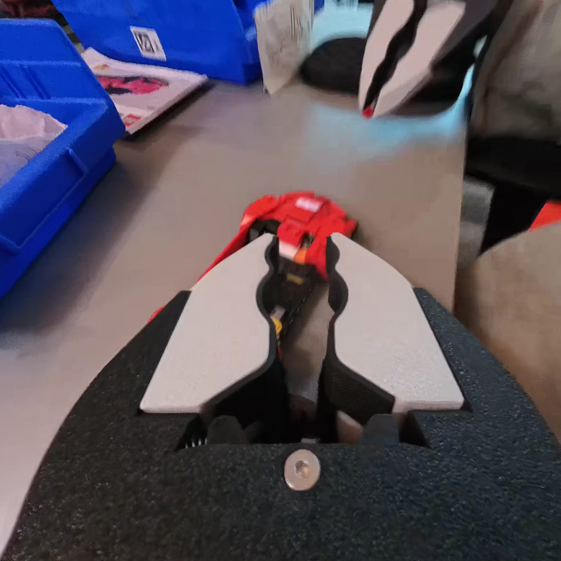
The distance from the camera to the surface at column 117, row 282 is 21.4 centimetres.
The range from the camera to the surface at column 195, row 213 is 24.3 centimetres.
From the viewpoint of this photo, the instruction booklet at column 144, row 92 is 34.1 centimetres away.
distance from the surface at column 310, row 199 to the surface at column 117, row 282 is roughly 14.1 centimetres
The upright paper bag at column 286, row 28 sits 31.5 centimetres from the camera.
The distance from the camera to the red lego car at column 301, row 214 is 19.2 centimetres.
